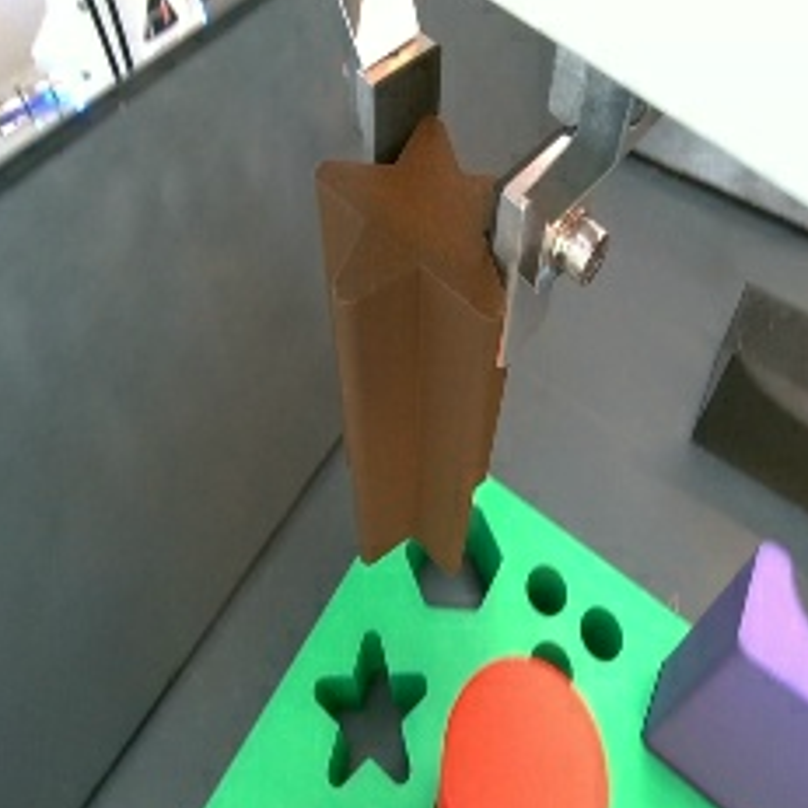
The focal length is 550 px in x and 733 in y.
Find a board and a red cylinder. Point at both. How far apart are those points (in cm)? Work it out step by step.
Board: at (355, 655), depth ~ 27.8 cm
Red cylinder: at (522, 750), depth ~ 16.5 cm
Difference in the image plane ~ 6.7 cm
Depth difference = 27.8 - 16.5 = 11.3 cm
Total distance = sqrt(difference in the image plane**2 + depth difference**2) = sqrt(6.7**2 + 11.3**2) = 13.1 cm
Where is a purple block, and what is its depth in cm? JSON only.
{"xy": [781, 690], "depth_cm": 17.8}
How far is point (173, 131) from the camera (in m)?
0.331
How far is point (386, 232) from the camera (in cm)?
12.9
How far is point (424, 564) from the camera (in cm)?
35.0
